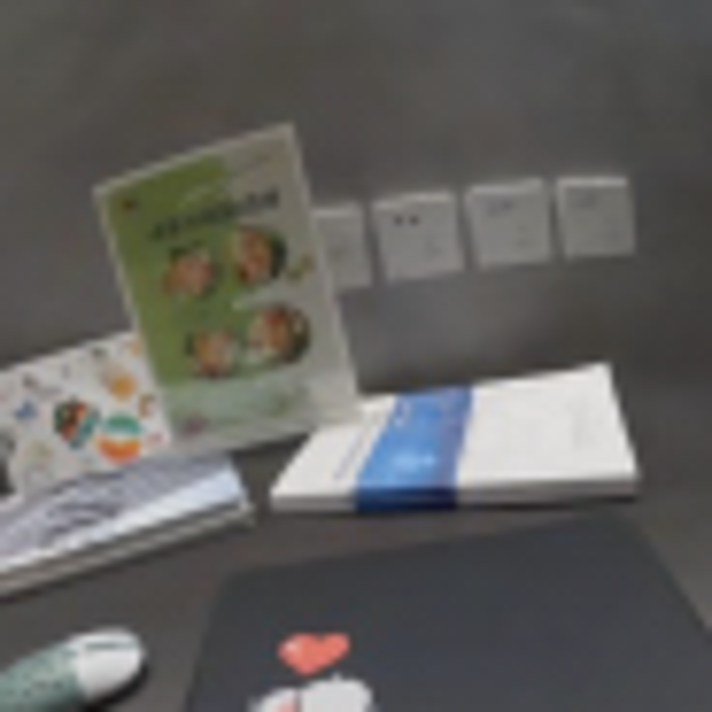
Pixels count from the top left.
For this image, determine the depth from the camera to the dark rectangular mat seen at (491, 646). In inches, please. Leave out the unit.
13.5

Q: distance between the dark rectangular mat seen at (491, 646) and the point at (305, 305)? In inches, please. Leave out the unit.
16.4

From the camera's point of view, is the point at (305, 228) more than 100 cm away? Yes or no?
No

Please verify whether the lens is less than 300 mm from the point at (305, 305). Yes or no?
No

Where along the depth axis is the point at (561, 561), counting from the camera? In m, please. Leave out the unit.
0.416

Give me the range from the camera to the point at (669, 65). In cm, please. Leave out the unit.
70.0

